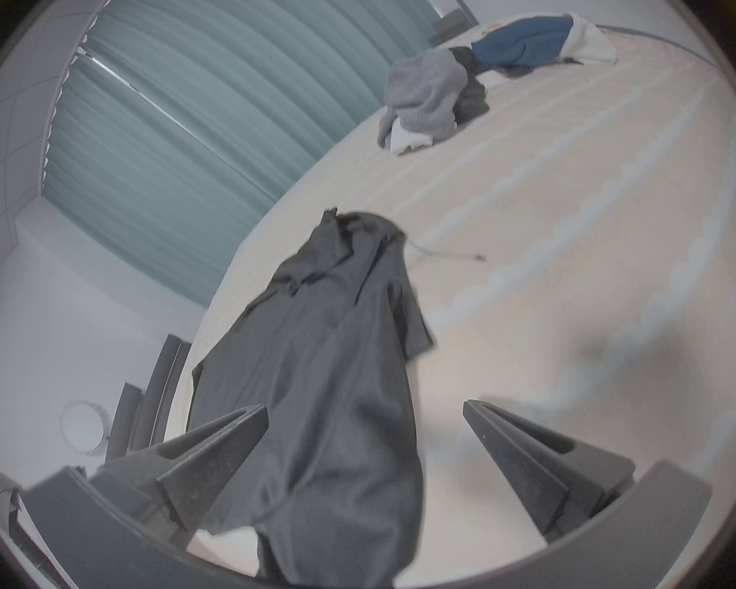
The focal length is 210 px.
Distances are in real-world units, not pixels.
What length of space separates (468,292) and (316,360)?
0.137 metres

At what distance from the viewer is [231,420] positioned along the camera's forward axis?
0.065 metres

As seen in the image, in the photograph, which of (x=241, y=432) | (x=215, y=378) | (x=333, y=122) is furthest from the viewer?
(x=333, y=122)

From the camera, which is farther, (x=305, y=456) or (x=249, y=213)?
(x=249, y=213)

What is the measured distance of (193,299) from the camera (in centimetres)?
200.5

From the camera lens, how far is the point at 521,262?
0.120 meters

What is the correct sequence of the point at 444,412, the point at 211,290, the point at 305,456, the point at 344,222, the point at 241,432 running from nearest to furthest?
the point at 241,432
the point at 444,412
the point at 305,456
the point at 344,222
the point at 211,290

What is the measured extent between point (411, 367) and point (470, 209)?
0.140 m

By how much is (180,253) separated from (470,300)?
92.68 inches

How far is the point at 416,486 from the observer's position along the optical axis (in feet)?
0.284

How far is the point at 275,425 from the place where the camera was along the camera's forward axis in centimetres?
17.2

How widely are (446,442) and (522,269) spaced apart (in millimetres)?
110

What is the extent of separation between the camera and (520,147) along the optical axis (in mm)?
166

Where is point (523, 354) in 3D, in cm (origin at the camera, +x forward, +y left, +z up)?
(9.6, -8.1, -3.0)

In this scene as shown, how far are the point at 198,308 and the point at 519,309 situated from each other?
9.313 ft

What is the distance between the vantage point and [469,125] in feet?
0.819

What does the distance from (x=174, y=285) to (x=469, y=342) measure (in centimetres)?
274.0

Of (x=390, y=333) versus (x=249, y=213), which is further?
(x=249, y=213)

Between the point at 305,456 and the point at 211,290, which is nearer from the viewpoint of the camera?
the point at 305,456

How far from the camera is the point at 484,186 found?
0.566 ft

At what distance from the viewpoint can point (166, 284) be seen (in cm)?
178.1

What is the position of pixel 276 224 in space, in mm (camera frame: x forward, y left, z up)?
(714, 327, 251)

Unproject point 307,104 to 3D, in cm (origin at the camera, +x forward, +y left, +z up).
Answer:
(102.9, 36.1, 116.6)
